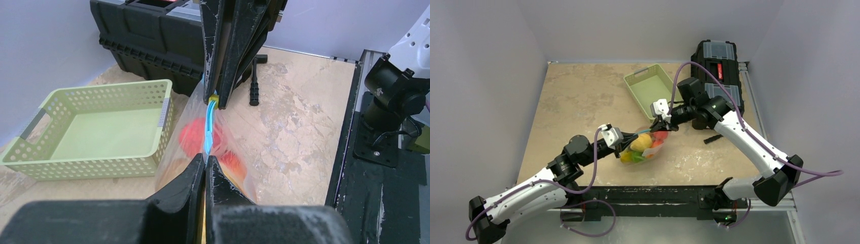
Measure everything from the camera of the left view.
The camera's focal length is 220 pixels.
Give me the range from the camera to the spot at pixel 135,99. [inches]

21.1

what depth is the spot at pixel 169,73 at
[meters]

0.521

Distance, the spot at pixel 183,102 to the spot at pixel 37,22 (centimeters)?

40.6

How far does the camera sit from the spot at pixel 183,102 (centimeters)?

56.4

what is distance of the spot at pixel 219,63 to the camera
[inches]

6.4

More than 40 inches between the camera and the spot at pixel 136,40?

no

